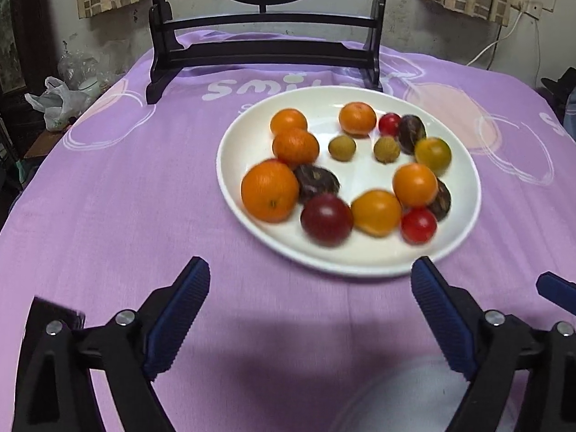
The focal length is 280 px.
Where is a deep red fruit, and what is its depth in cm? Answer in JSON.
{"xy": [327, 219], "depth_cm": 19.6}
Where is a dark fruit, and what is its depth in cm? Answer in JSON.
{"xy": [318, 180], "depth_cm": 23.5}
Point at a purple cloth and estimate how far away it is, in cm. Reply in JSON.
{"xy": [132, 215], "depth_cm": 22.7}
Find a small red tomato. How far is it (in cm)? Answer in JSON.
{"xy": [418, 225], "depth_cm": 20.3}
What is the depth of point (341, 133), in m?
0.320
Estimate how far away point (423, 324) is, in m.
0.179
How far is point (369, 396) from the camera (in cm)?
14.4
